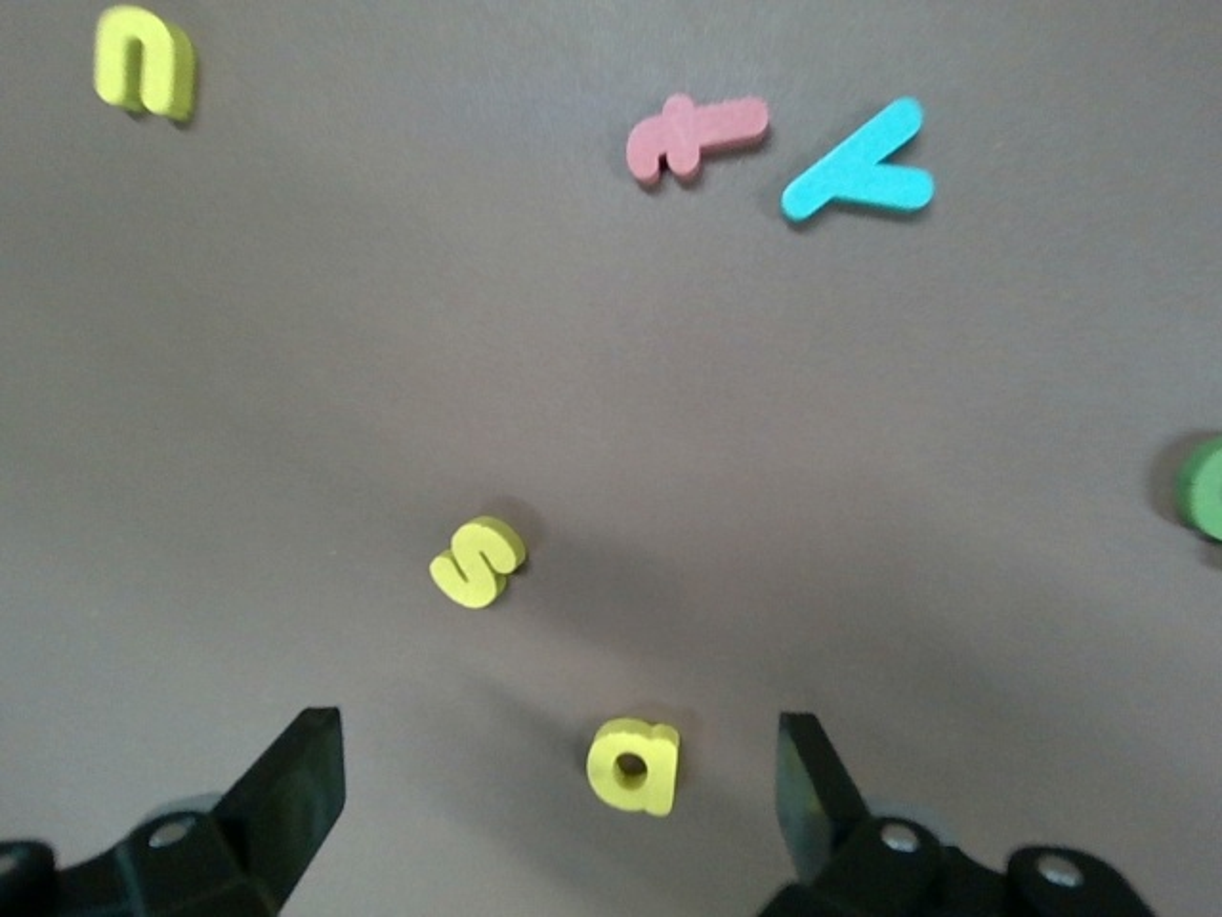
the yellow letter seen at (642, 788) width estimate: 24 millimetres
